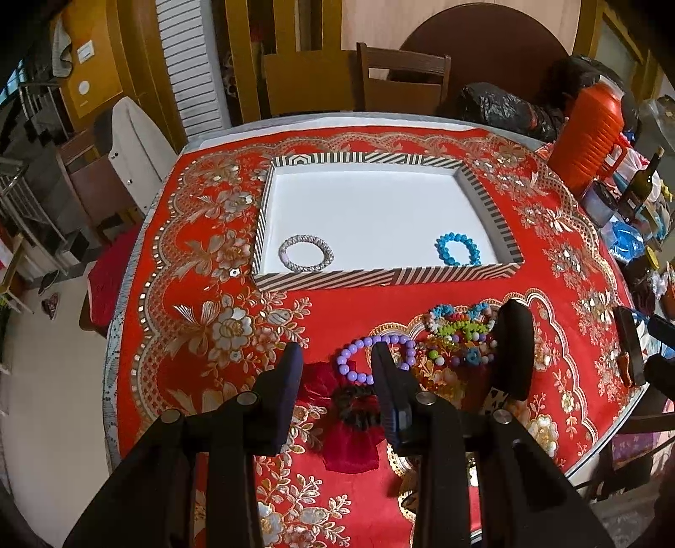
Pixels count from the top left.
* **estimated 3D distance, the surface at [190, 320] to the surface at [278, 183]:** 24.8 cm
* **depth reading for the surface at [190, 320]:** 26.2 cm
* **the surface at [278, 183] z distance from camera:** 38.4 cm
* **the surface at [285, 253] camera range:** 30.4 cm
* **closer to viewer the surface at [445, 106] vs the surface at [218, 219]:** The surface at [218, 219]
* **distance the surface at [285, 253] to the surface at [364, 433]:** 21.5 cm
